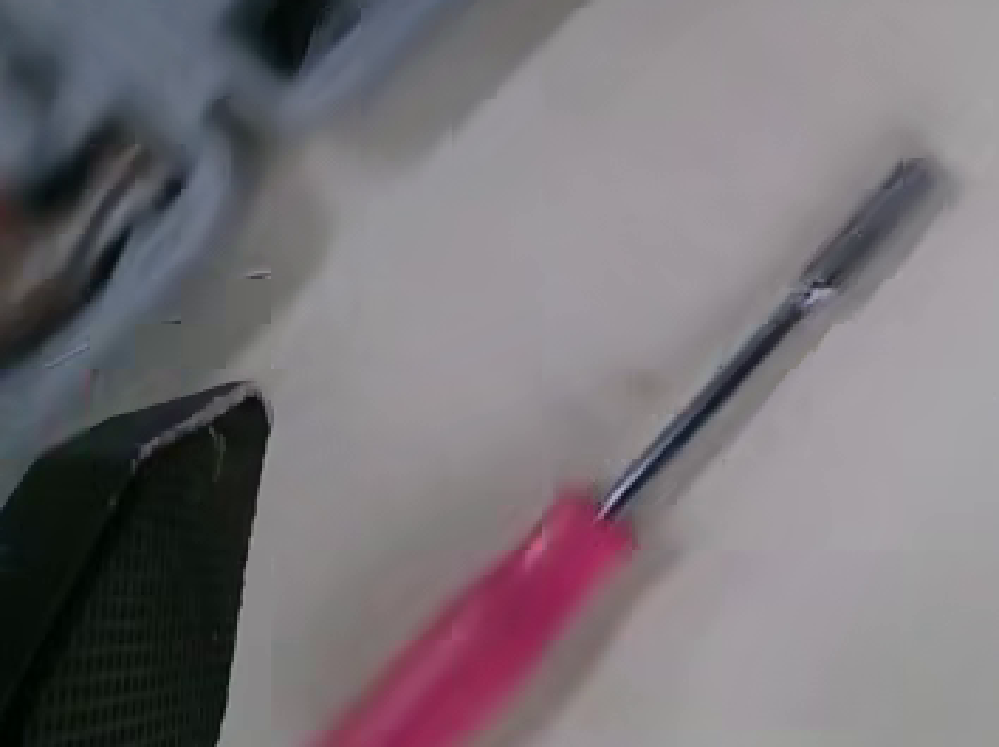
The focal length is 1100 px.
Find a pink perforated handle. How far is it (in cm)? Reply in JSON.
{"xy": [458, 677], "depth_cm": 19.7}
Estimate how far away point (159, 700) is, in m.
0.073
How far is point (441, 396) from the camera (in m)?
0.210
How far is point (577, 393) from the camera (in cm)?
20.7
